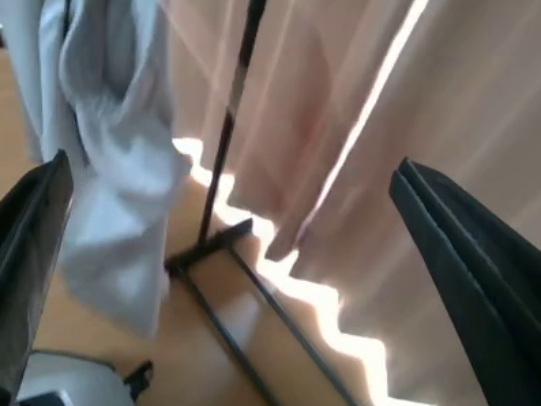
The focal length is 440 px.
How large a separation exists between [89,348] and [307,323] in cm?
55.4

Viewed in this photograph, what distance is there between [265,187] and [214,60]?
33.0 cm

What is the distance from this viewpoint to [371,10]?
0.681 metres

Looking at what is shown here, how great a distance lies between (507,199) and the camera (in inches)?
28.06

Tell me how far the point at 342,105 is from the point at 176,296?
657mm

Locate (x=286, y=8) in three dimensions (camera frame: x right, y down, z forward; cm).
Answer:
(2.8, -34.8, 79.6)

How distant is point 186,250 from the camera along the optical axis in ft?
4.023

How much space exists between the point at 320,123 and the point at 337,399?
2.136ft

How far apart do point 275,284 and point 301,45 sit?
648 millimetres

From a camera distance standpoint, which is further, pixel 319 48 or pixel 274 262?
pixel 274 262

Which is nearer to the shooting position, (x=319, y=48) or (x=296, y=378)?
(x=319, y=48)

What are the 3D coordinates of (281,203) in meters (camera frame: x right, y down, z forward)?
(0.023, 0.002, 1.114)

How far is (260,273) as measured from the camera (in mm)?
1228

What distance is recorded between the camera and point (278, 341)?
113.0 cm

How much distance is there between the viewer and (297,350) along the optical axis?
3.689 ft

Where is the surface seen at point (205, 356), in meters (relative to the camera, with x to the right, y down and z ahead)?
(-0.162, 0.376, 1.078)

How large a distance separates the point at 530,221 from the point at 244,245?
72.8cm

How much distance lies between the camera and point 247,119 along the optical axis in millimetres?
1054

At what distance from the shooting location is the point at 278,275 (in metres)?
1.230

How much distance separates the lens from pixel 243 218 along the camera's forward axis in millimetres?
1263
